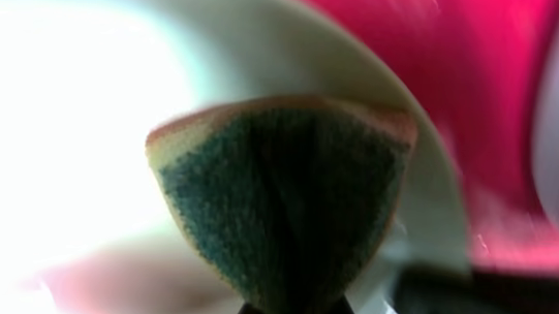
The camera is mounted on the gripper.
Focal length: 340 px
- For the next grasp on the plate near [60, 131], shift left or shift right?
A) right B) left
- B
